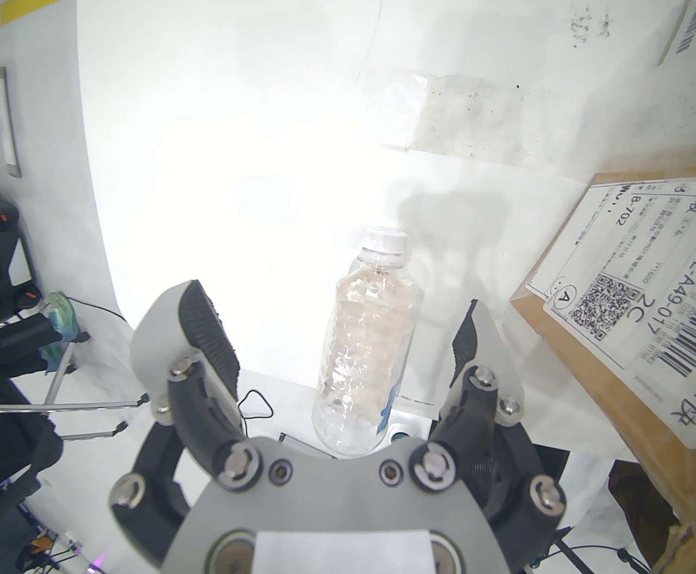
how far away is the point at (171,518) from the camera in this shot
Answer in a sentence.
The photo places the point at (171,518) at a depth of 0.061 m.

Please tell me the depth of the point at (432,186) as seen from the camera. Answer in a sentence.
The depth of the point at (432,186) is 0.184 m.

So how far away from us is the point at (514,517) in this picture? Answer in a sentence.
The distance from the camera to the point at (514,517) is 0.060 m.

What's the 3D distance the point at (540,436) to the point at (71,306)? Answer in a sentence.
The vector from the point at (540,436) to the point at (71,306) has a length of 1.925 m.

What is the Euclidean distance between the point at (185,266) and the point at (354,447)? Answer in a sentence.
The direct distance between the point at (185,266) and the point at (354,447) works out to 0.233 m.

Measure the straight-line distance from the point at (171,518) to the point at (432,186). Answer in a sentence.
As the crow flies, the point at (171,518) to the point at (432,186) is 0.210 m.

